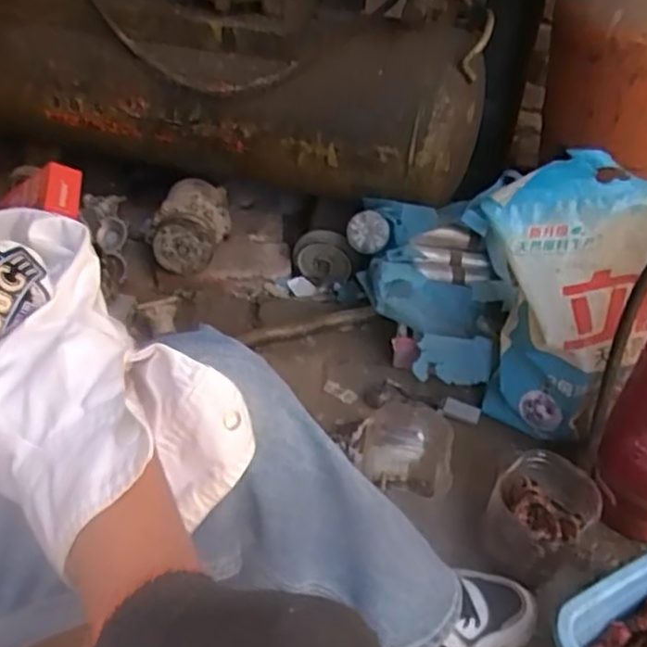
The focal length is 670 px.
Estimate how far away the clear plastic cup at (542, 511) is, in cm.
74.3
